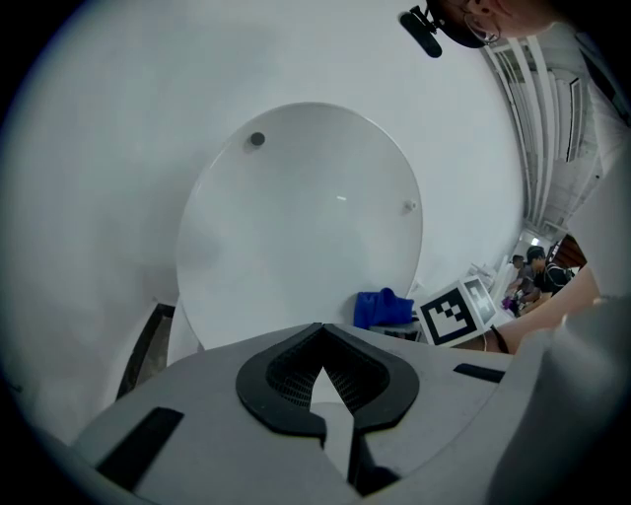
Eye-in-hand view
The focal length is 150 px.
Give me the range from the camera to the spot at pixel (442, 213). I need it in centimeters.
72.2 cm.
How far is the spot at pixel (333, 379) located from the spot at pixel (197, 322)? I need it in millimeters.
179 mm.
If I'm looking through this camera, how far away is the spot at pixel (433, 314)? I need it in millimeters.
138 mm.
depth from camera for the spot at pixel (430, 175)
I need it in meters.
0.586 m.
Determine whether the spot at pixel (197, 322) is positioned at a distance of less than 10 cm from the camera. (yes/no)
No.
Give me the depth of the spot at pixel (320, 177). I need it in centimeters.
19.6 cm.
